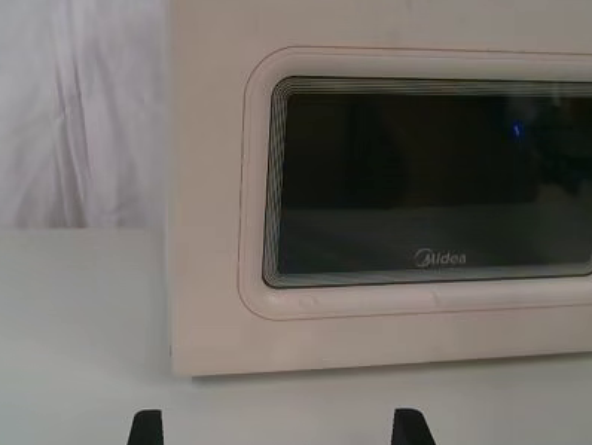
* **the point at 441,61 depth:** 0.317 m
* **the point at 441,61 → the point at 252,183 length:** 0.118 m
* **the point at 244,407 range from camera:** 0.365 m
